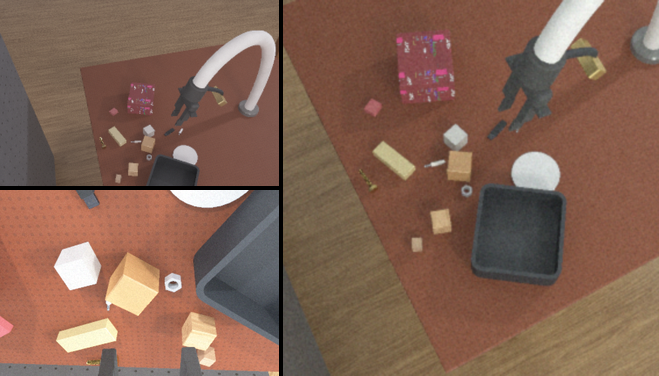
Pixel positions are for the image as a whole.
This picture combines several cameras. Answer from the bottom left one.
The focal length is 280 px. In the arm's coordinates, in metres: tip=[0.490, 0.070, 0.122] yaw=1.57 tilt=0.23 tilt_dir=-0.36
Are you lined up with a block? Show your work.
Block: pixel (133, 284)
Where the gripper would land: (159, 206)
Error right in the picture ≈ -0.025 m
Error up in the picture ≈ -0.066 m
Picture right, in the arm's axes = (cos(yaw), sin(yaw)) = (cos(1.57), sin(1.57)) = (0.001, 1.000)
Picture up, in the arm's axes = (-sin(yaw), cos(yaw)) = (-1.000, 0.001)
Move = error right × picture right + error up × picture up = -0.025 × (0.001, 1.000) + (-0.066) × (-1.000, 0.001) = (0.066, -0.025) m
Target = tip + move = (0.490, 0.070) + (0.066, -0.025) = (0.556, 0.045) m
Distance to move = √(0.066² + (-0.025)²) = 0.071 m
Lined up (within 0.02 m)? 0.071 ≥ 0.02, so no
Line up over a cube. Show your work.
Cube: pixel (78, 266)
Where the gripper would land: (159, 206)
Error right in the picture ≈ -0.084 m
Error up in the picture ≈ -0.051 m
Picture right, in the arm's axes = (cos(yaw), sin(yaw)) = (cos(1.57), sin(1.57)) = (0.001, 1.000)
Picture up, in the arm's axes = (-sin(yaw), cos(yaw)) = (-1.000, 0.001)
Move = error right × picture right + error up × picture up = -0.084 × (0.001, 1.000) + (-0.051) × (-1.000, 0.001) = (0.051, -0.084) m
Target = tip + move = (0.490, 0.070) + (0.051, -0.084) = (0.541, -0.014) m
Distance to move = √(0.051² + (-0.084)²) = 0.098 m
Lined up before the move (within 0.02 m)? 0.098 ≥ 0.02, so no
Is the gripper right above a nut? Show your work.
Nut: pixel (174, 286)
Where the gripper would land: (159, 206)
Error right in the picture ≈ 0.022 m
Error up in the picture ≈ -0.098 m
Picture right, in the arm's axes = (cos(yaw), sin(yaw)) = (cos(1.57), sin(1.57)) = (0.001, 1.000)
Picture up, in the arm's axes = (-sin(yaw), cos(yaw)) = (-1.000, 0.001)
Move = error right × picture right + error up × picture up = 0.022 × (0.001, 1.000) + (-0.098) × (-1.000, 0.001) = (0.098, 0.022) m
Target = tip + move = (0.490, 0.070) + (0.098, 0.022) = (0.588, 0.092) m
Distance to move = √(0.098² + 0.022²) = 0.100 m
Lined up (within 0.02 m)? 0.100 ≥ 0.02, so no
